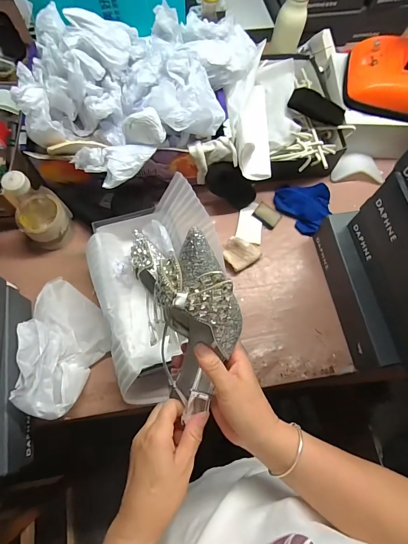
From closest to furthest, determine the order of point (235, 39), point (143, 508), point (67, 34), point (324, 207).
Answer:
point (143, 508) < point (67, 34) < point (235, 39) < point (324, 207)

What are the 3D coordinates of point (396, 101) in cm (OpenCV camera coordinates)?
(41.0, -36.3, 68.2)

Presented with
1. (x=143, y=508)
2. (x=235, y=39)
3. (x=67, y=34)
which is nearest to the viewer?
(x=143, y=508)

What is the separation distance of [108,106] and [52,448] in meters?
1.041

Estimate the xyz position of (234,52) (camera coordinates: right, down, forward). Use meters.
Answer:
(0.058, -0.420, 0.611)

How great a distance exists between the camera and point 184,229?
1.939 ft

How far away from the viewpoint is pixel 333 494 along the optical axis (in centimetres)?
31.3

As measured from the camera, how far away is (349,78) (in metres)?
0.704

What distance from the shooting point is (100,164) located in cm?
58.1

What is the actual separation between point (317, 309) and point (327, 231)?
163 mm

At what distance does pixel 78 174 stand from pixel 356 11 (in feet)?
2.793

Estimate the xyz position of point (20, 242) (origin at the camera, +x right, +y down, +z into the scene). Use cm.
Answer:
(-40.5, -6.5, 70.7)

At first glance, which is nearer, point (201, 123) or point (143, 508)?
point (143, 508)

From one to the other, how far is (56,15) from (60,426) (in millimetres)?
1119

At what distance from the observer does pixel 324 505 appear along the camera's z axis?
0.318 metres

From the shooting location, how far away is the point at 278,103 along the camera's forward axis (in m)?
0.688

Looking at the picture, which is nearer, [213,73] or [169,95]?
[169,95]

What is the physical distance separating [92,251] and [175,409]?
1.153 feet

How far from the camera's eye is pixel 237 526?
0.997 ft

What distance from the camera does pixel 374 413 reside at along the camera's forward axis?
1098 millimetres

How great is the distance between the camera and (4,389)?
1.668 ft

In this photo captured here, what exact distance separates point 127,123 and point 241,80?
242 millimetres

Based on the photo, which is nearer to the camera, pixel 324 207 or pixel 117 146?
pixel 117 146
